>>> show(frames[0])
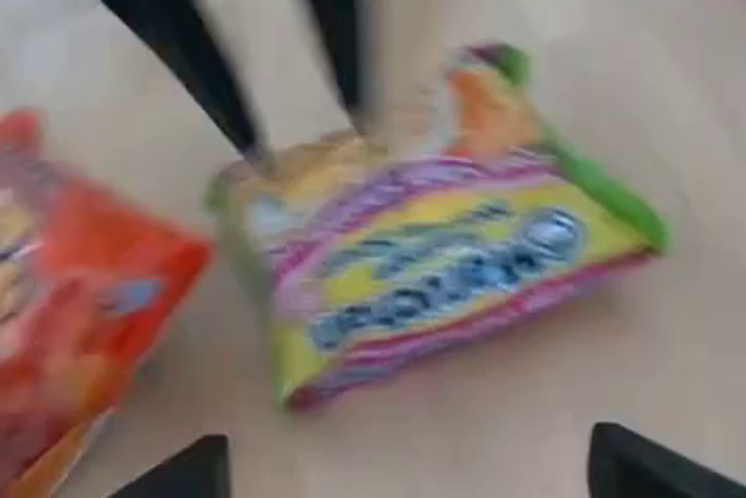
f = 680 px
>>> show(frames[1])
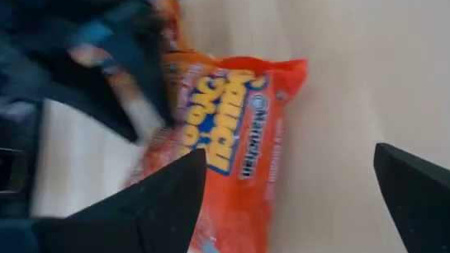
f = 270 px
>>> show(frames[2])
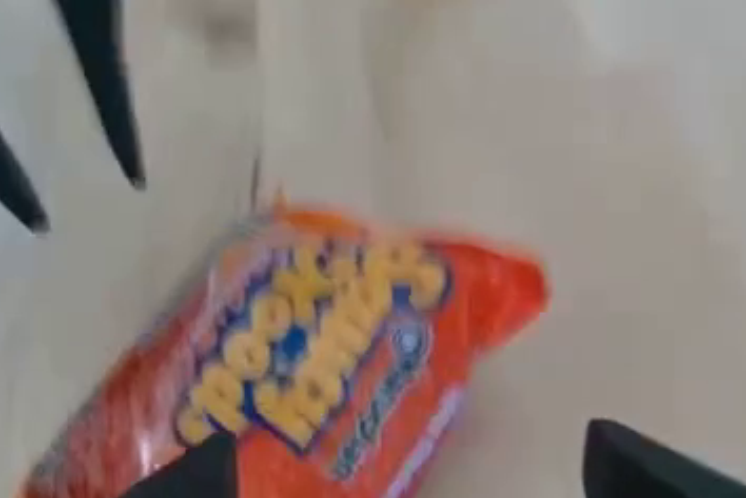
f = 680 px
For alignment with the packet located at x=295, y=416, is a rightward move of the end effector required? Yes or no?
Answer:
No.
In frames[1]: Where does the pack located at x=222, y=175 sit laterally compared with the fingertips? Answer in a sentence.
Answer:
For the fingers to line up with the pack located at x=222, y=175, the hand should shift 33 mm left.
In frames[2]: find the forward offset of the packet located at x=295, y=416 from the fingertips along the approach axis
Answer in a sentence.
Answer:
In the gripper's forward direction, the gap from the tips to the packet located at x=295, y=416 measures 66 mm.
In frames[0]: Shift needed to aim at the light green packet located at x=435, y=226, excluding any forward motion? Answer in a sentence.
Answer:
Before approaching the light green packet located at x=435, y=226, the arm must first move 23 mm right and 14 mm up.
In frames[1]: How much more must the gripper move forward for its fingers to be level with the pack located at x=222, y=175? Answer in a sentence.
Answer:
Along the gripper's pointing direction, the pack located at x=222, y=175 lies ahead of the fingertips by 34 mm.
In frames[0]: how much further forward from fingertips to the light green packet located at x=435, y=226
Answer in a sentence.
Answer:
Measured along the approach axis, the fingertips are short of the light green packet located at x=435, y=226 by 140 mm.
